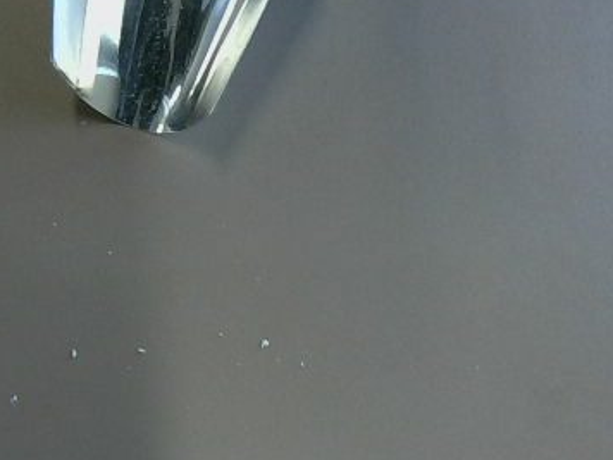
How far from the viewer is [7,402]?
32.7cm

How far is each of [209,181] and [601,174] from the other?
161 mm

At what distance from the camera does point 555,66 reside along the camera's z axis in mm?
334

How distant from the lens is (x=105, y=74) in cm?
31.5

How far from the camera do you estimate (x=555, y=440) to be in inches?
12.99

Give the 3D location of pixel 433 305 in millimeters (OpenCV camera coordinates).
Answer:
(52, 31, 331)

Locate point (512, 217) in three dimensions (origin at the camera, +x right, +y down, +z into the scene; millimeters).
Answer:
(84, -5, 332)

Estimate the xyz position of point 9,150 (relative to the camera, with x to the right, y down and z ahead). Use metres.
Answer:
(-0.125, -0.033, 0.330)

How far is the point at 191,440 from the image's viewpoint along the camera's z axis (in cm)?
32.7

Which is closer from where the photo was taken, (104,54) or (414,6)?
(104,54)

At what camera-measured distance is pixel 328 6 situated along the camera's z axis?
1.094ft

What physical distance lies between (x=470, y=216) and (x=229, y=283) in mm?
103

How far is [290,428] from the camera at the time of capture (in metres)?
0.328

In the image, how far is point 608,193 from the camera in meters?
0.333

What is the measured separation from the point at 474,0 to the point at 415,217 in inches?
3.63

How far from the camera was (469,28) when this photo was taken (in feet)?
1.096

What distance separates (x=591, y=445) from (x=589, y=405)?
0.016 metres

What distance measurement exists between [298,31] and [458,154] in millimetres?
83

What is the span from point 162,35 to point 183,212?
72mm
